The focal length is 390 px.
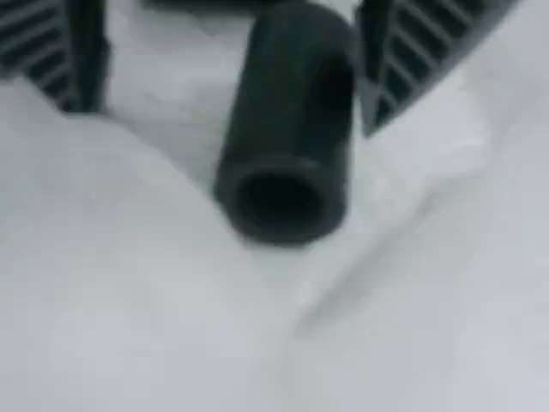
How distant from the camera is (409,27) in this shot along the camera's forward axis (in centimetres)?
6.8

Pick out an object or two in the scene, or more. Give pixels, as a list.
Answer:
- sleeve (287, 146)

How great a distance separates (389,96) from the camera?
7.9 centimetres
